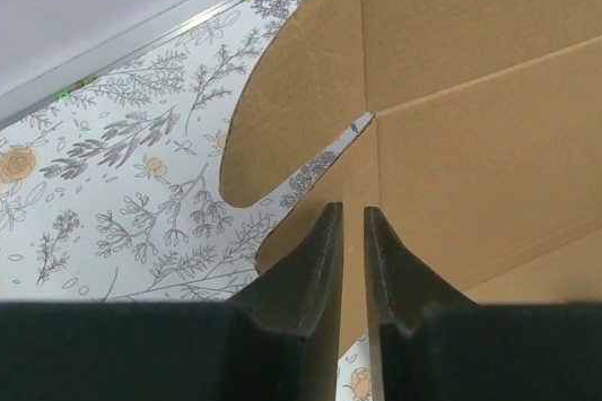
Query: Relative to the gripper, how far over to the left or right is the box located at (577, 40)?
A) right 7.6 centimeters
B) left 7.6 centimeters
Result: A)
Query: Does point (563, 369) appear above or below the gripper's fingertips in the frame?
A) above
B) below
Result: B)
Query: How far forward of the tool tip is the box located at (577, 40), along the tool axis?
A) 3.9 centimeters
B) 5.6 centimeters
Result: B)
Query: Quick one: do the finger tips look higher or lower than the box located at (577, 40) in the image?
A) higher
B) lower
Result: B)
